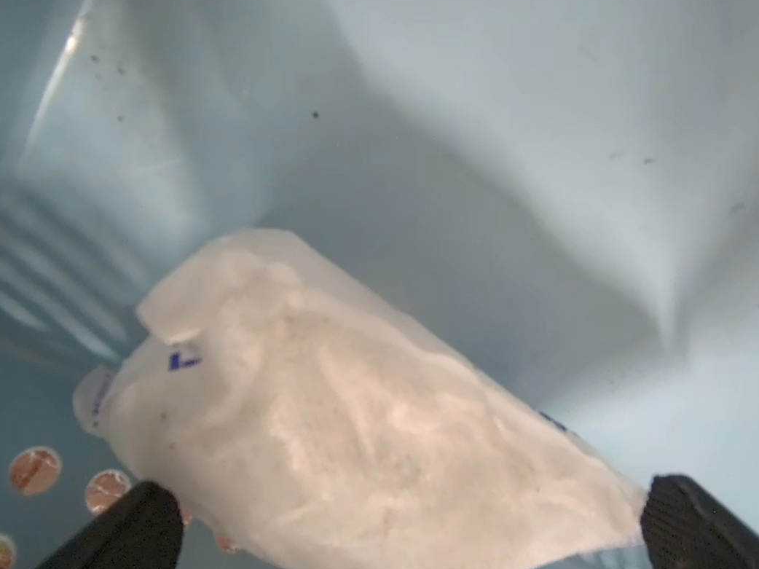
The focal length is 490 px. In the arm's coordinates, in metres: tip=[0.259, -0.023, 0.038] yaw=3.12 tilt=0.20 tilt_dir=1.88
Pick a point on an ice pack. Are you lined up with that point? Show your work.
Ice pack: pixel (357, 458)
Going straight down, the gripper lands at: (411, 503)
Offset right in the image ≈ -0.010 m
Offset up in the image ≈ 0.012 m
Image right, in the arm's axes = (cos(yaw), sin(yaw)) = (cos(3.12), sin(3.12)) = (-1.000, 0.022)
Image up, in the arm's axes = (-sin(yaw), cos(yaw)) = (-0.022, -1.000)
Move = offset right × image right + offset up × image up = -0.010 × (-1.000, 0.022) + 0.012 × (-0.022, -1.000) = (0.010, -0.012) m
Goal = tip + move = (0.259, -0.023) + (0.010, -0.012) = (0.269, -0.035) m
Length of the move = √(0.010² + (-0.012)²) = 0.016 m
Lined up (within 0.02 m)? 0.016 < 0.02, so yes
